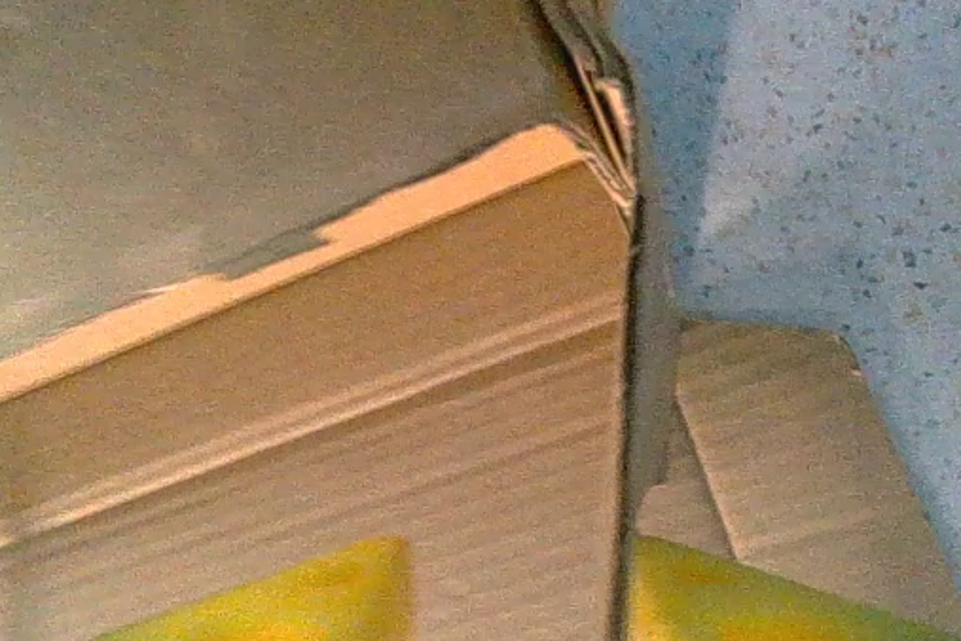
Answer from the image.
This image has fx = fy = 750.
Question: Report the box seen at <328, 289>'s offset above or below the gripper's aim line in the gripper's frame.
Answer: down: 3.3 cm

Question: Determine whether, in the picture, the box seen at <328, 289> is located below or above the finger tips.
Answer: above

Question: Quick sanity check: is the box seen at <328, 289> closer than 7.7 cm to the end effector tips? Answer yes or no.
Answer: no

